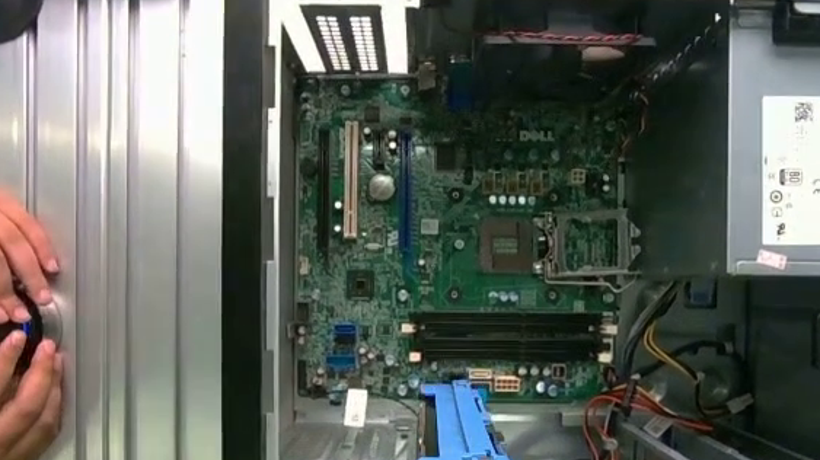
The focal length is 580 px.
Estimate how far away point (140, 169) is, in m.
0.452
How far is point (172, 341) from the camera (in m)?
0.456
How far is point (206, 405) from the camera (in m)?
0.457
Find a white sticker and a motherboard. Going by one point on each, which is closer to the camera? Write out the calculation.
White sticker: at (801, 125), depth ≈ 29.9 cm
Motherboard: at (465, 235), depth ≈ 43.8 cm
Comparison: 29.9 < 43.8
Closer to the camera: white sticker
